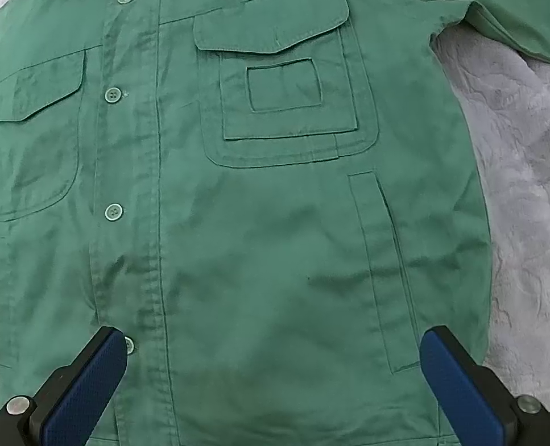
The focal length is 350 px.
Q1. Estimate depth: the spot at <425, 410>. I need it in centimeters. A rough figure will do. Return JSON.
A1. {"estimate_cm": 21}

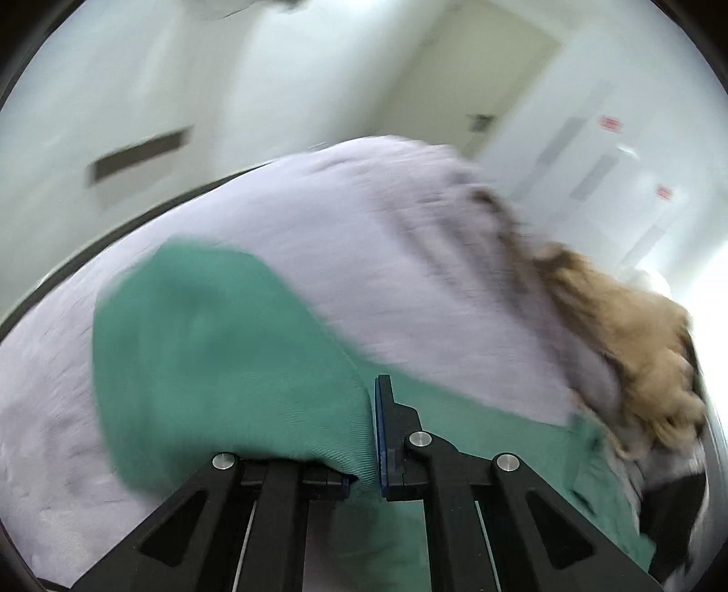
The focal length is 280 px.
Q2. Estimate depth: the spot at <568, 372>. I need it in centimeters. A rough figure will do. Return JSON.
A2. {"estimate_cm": 44}

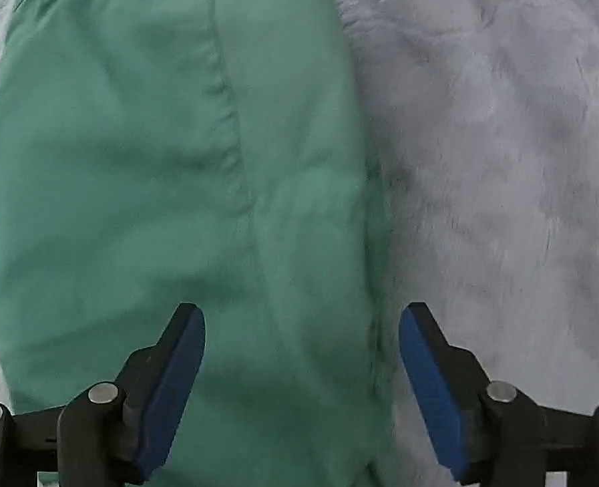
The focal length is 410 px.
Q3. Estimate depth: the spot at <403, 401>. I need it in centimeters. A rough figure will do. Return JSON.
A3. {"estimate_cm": 18}

